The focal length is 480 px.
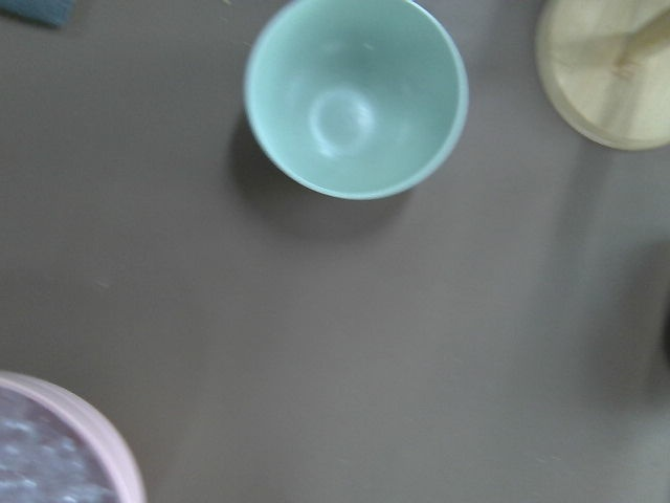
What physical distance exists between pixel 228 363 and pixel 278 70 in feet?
0.650

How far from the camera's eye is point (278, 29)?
0.969ft

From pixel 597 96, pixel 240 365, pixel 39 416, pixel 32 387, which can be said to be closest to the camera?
pixel 32 387

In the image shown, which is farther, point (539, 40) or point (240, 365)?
point (539, 40)

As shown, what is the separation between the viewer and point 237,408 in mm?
333

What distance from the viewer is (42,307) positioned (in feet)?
1.069

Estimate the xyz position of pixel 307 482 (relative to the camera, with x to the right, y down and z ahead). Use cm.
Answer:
(-2.0, 16.1, 33.4)

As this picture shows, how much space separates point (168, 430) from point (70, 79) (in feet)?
0.824

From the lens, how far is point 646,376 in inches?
14.15

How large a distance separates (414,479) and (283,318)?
14.6cm

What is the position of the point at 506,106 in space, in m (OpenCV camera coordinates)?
(0.127, -0.107, 0.362)

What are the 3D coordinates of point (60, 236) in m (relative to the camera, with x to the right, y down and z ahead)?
(-0.188, -0.009, 0.329)

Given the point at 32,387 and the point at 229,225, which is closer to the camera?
the point at 32,387

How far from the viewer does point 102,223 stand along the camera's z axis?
0.332 metres

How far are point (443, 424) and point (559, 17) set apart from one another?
1.022ft

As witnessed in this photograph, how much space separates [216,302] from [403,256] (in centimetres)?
13.6

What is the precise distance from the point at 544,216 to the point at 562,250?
29mm

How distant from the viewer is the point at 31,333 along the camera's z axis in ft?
1.063

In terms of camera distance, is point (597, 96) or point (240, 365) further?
point (597, 96)

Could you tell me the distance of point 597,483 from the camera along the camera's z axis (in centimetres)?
35.2

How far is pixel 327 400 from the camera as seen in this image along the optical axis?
33.8 centimetres

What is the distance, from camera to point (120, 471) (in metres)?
0.235

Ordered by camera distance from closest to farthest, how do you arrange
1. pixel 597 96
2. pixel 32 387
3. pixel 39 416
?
pixel 32 387 < pixel 39 416 < pixel 597 96
